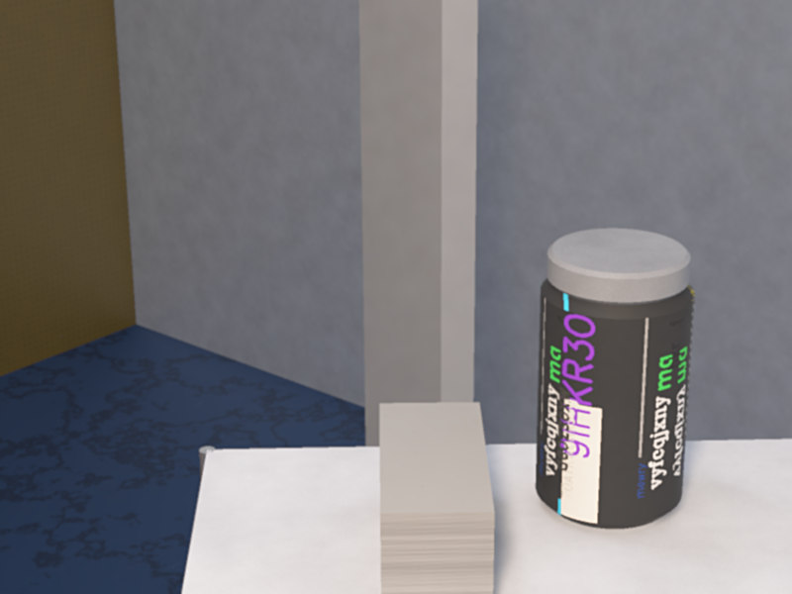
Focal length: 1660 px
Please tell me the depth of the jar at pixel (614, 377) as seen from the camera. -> 0.750 metres
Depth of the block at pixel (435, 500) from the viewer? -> 0.707 metres
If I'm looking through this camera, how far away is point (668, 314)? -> 0.745 metres
